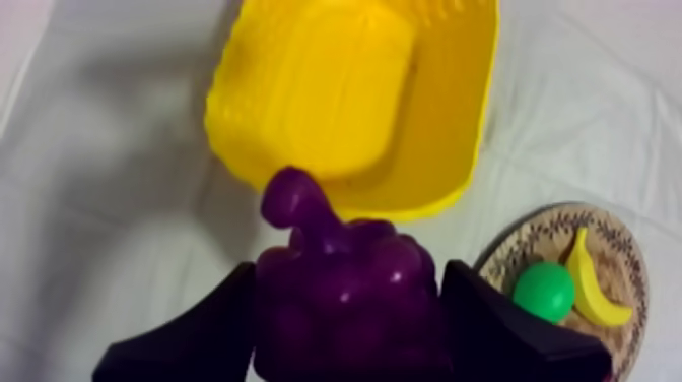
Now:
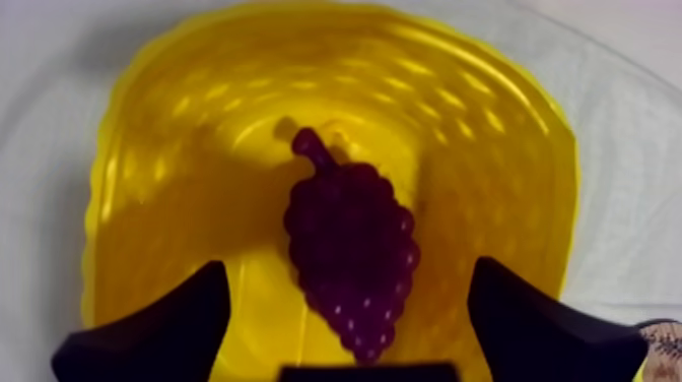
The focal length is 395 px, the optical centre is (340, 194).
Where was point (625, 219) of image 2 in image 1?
[558, 116]
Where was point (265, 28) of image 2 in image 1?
out of view
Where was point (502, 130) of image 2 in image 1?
[463, 9]
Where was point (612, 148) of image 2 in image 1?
[547, 67]
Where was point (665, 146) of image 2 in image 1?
[593, 79]
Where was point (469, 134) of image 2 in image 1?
[444, 16]
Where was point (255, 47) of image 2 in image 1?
out of view
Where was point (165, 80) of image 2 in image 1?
out of view
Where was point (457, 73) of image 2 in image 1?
out of view
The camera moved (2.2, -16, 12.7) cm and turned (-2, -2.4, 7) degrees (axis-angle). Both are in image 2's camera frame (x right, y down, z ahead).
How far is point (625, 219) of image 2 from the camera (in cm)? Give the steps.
Match in image 1: (558, 116)
Lens distortion: too large to triangulate
Estimated depth ≈ 26.7 cm
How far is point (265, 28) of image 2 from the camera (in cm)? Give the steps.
Match in image 1: out of view, so can't triangulate
Estimated depth ≈ 14.2 cm
